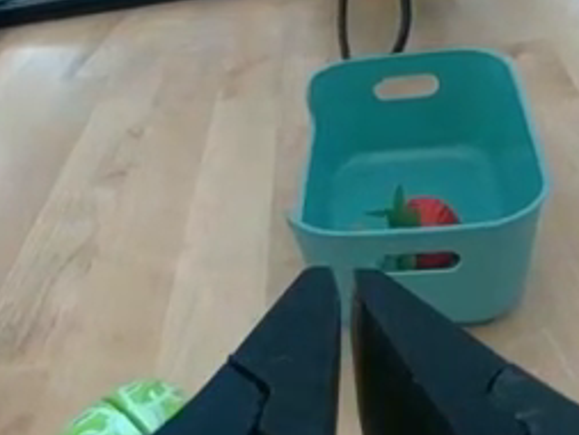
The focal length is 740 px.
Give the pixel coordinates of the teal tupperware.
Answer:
[424, 184]

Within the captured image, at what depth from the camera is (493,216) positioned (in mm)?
365

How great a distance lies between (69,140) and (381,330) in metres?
0.46

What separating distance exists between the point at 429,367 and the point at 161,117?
0.46 metres

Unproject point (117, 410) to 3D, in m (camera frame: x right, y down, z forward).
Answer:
(-0.058, 0.064, 0.250)

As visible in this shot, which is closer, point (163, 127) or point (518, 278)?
point (518, 278)

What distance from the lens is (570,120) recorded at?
0.43 m

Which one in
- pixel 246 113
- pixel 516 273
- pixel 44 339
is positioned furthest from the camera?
pixel 246 113

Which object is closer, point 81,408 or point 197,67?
point 81,408

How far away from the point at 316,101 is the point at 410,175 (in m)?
0.07

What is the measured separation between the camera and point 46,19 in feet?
2.44

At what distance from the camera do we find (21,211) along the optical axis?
0.44 metres

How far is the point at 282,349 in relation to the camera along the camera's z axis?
80 mm

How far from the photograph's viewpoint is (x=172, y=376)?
1.033 feet

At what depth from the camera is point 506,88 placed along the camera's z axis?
1.219 ft

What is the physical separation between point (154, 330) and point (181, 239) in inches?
2.67

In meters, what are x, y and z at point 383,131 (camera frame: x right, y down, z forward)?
(0.053, -0.049, 0.416)

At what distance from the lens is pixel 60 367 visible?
331mm
